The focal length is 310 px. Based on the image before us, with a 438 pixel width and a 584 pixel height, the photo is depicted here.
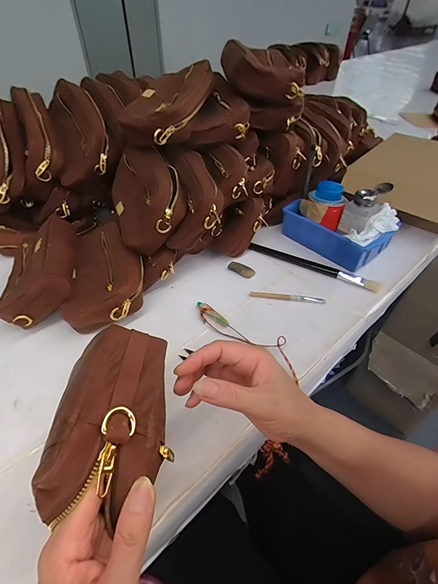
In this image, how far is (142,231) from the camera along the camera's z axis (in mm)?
489

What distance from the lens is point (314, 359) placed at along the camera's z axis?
18.00 inches

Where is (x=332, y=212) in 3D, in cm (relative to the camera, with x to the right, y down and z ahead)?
(22.9, -16.1, 62.7)

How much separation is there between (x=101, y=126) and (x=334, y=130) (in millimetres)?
468

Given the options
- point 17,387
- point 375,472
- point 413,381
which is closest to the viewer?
point 375,472

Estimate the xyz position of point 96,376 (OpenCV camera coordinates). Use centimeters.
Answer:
(-8.6, 6.0, 22.0)

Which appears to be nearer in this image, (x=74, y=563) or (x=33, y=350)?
(x=74, y=563)

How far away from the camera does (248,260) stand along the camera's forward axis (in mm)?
622

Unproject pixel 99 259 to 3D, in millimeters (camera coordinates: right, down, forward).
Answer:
(-205, -56, 532)

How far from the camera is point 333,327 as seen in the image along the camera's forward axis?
504 millimetres

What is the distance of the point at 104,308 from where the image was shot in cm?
46.0

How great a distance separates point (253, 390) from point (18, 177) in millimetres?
565

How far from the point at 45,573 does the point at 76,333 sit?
0.346 m

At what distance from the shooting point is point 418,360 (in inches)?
36.75

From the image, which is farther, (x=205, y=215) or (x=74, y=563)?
(x=205, y=215)

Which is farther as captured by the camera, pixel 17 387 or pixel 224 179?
pixel 224 179

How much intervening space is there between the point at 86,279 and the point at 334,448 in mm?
422

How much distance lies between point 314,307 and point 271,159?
31.5 cm

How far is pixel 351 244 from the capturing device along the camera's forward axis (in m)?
0.570

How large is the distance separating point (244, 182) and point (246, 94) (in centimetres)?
16.7

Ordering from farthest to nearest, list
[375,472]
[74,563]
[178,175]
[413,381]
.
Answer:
[413,381] > [178,175] > [375,472] > [74,563]

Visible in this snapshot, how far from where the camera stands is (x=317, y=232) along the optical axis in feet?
2.023

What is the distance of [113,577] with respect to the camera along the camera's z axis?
0.578ft
